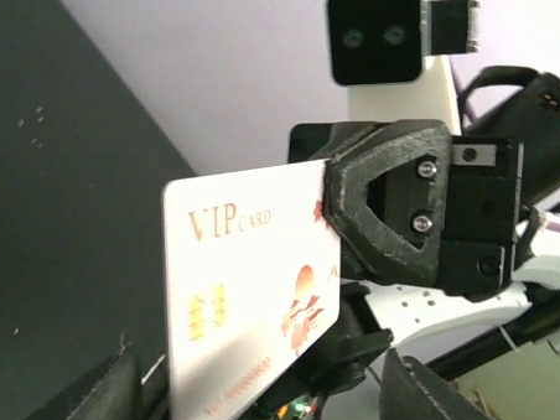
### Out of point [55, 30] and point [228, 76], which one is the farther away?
point [228, 76]

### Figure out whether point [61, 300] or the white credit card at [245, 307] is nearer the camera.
the white credit card at [245, 307]

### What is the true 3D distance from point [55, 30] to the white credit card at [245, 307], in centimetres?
approximately 62.5 centimetres

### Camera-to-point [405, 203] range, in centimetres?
approximately 18.2 centimetres

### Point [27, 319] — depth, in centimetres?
approximately 32.8 centimetres

